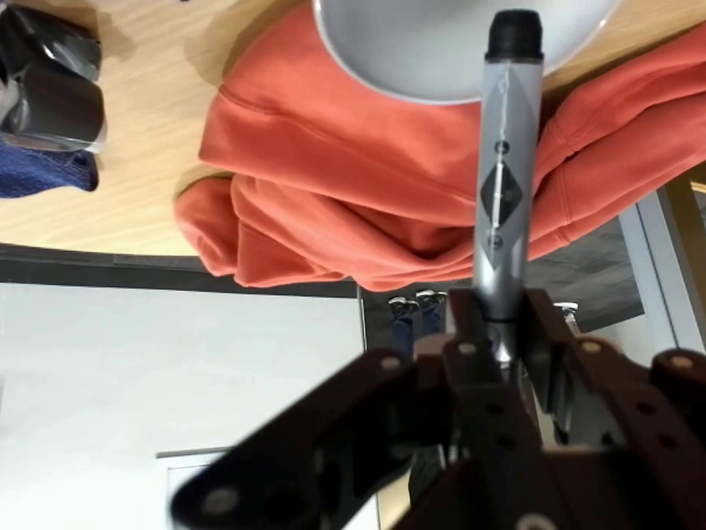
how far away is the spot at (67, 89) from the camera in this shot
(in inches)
Roughly 12.6 in.
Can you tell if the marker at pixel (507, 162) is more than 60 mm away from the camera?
Yes.
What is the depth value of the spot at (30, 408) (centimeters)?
Roughly 241.2 cm.
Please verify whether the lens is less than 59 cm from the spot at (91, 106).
Yes.
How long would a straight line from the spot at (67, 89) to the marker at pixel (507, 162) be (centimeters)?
Roughly 27.5 cm.
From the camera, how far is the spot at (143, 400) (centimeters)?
Roughly 258.8 cm.
